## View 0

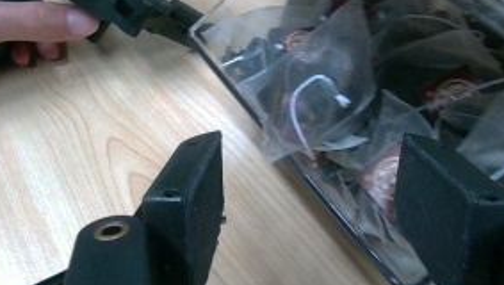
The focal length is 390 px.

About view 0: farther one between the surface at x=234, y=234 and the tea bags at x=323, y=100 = the surface at x=234, y=234
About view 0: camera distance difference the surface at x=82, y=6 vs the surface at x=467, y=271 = 0.137 m
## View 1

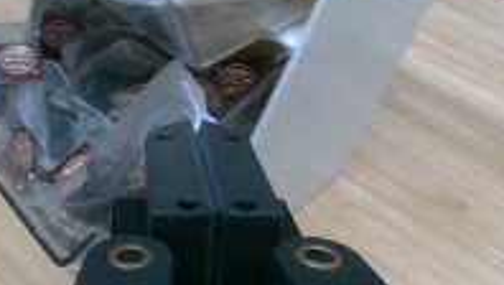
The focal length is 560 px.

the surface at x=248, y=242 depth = 0.083 m
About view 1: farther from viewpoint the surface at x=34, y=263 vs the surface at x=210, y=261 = the surface at x=34, y=263
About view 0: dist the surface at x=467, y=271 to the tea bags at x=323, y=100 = 0.070 m
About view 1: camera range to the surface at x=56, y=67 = 0.224 m
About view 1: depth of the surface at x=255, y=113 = 0.190 m
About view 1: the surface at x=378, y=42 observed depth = 0.226 m
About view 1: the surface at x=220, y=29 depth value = 0.156 m
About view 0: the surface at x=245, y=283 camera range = 0.178 m
